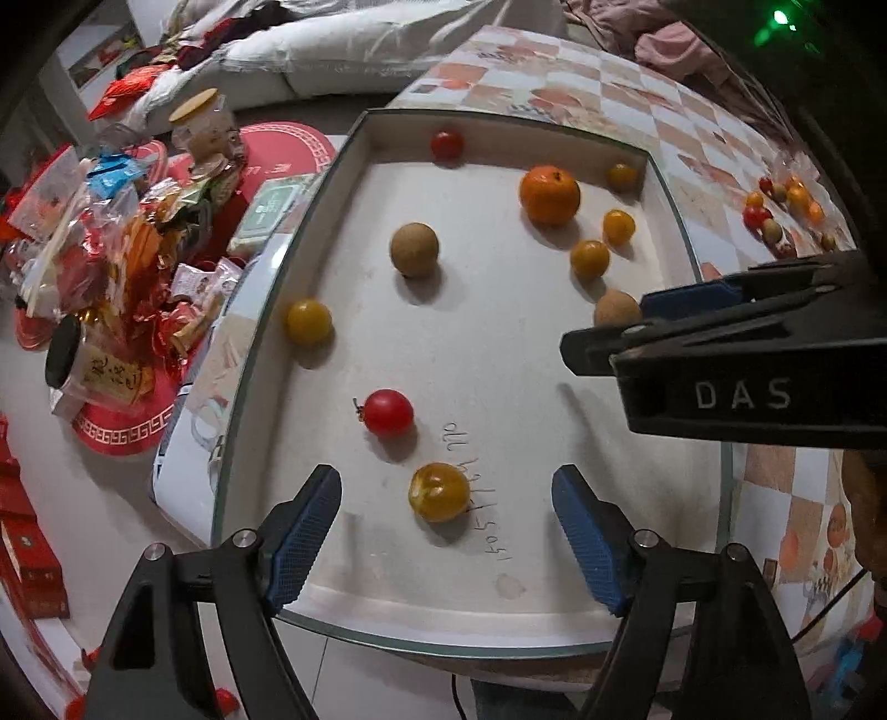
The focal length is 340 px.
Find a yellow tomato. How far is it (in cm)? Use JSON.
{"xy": [439, 492], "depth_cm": 11.8}
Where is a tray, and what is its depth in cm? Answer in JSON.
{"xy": [355, 144], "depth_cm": 18.1}
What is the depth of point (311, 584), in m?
0.122
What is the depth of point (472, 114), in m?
0.181
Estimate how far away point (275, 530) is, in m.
0.073
